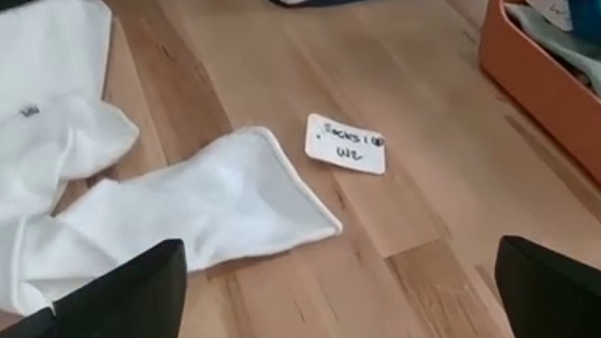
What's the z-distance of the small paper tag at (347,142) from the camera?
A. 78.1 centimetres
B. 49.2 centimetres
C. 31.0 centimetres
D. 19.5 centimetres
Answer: C
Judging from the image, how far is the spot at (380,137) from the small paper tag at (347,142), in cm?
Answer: 2.3 centimetres
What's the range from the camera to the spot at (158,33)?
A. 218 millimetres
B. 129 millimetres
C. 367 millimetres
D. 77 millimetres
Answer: C
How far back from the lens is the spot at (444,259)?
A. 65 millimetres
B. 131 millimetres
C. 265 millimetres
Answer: C
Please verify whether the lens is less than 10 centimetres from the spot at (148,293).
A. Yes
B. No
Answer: A
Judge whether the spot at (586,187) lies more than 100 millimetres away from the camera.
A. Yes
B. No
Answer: A
